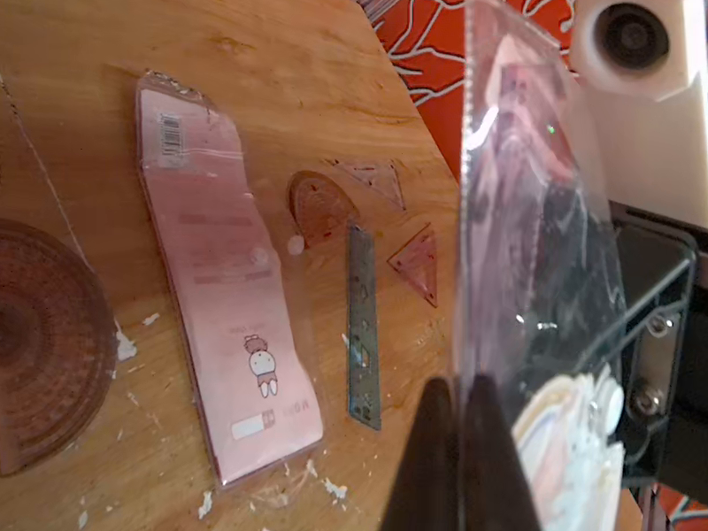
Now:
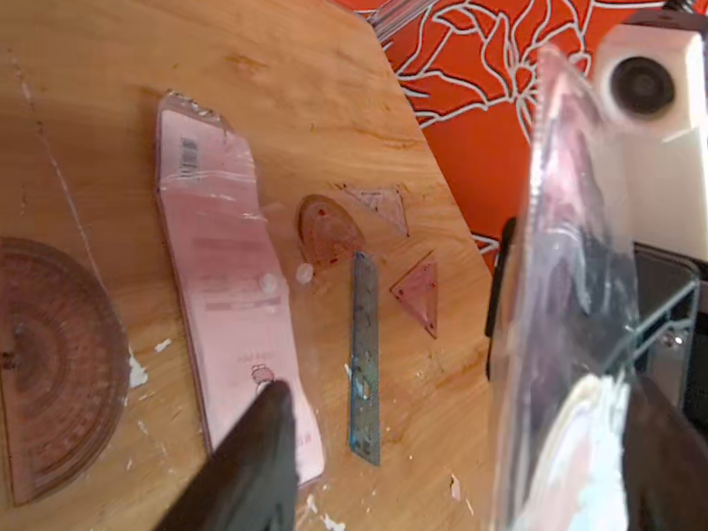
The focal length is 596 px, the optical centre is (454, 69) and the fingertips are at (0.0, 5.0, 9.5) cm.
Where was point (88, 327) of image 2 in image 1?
[71, 303]
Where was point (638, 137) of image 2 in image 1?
[628, 98]
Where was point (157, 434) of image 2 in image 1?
[147, 405]
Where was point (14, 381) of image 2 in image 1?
out of view
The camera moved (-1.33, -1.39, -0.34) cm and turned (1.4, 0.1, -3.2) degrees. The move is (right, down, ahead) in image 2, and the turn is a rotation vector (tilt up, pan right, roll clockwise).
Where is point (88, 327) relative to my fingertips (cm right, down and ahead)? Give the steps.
Match in image 1: (71, 303)
Lens distortion: small
With the camera's turn undone = (71, 303) rotated by (-1.4, -0.1, 3.2) degrees = (53, 298)
Disparity in x = 53 - 88 = -35 px
Pixels from centre = 53 - 454 = -401 px
Depth = (focal length * move right - pixels from centre * move ahead) / disparity = (596 * (-1.33) - (-401) * (-0.34)) / (-35) = (-792.68 - 136.34) / (-35) = -929.02 / (-35) = 26.5 cm
Right of the camera ~ -16.4 cm
Down from the camera ~ 10.8 cm
Offset = (right, down, depth) - fingertips = (-16.4, 10.8, 26.5) - (0.0, 5.0, 9.5) = (-16.4, 5.8, 17.0) cm
Between the fingers? no
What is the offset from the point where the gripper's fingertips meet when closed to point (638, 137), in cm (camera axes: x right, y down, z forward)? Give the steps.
Match in image 1: (628, 98)
Lens distortion: small, but non-square pixels can throw off triangulation
Depth by eye ~ 20.6 cm
Right of the camera ~ 6.4 cm
Down from the camera ~ 2.2 cm
Offset = (right, down, depth) - fingertips = (6.4, 2.2, 20.6) - (0.0, 5.0, 9.5) = (6.4, -2.8, 11.1) cm
Between the fingers? no
